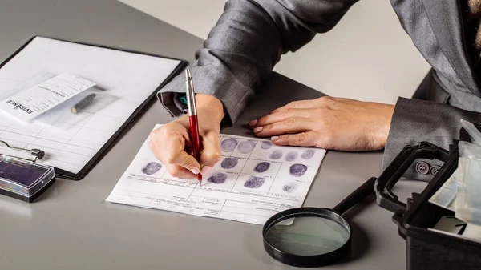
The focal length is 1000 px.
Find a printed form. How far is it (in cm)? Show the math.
Position in the image: (228, 183)
Endpoints: (112, 191), (316, 173)
Size in pixels = sqrt((316 - 112)^2 + (191 - 173)^2) = 205 px
True size: about 24.9 cm
Distance from the camera = focal length * true size / size in pixels = 1000 * 24.9 / 205 = 121.5 cm
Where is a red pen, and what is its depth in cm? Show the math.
Position in the image: (193, 118)
Endpoints: (187, 69), (200, 184)
Size in pixels = sqrt((200 - 187)^2 + (184 - 69)^2) = 116 px
True size: about 14.1 cm
Distance from the camera = focal length * true size / size in pixels = 1000 * 14.1 / 116 = 121.6 cm
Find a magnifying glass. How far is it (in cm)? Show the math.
Position in the image: (313, 232)
Endpoints: (268, 252), (373, 191)
Size in pixels = sqrt((373 - 268)^2 + (252 - 191)^2) = 121 px
True size: about 13.4 cm
Distance from the camera = focal length * true size / size in pixels = 1000 * 13.4 / 121 = 110.7 cm
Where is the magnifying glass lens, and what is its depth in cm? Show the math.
Position in the image: (308, 235)
Endpoints: (264, 236), (349, 235)
Size in pixels = sqrt((349 - 264)^2 + (236 - 235)^2) = 85 px
True size: about 9.4 cm
Distance from the camera = focal length * true size / size in pixels = 1000 * 9.4 / 85 = 110.6 cm
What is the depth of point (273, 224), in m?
1.117
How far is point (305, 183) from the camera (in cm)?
121.3
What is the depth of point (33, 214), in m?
1.179
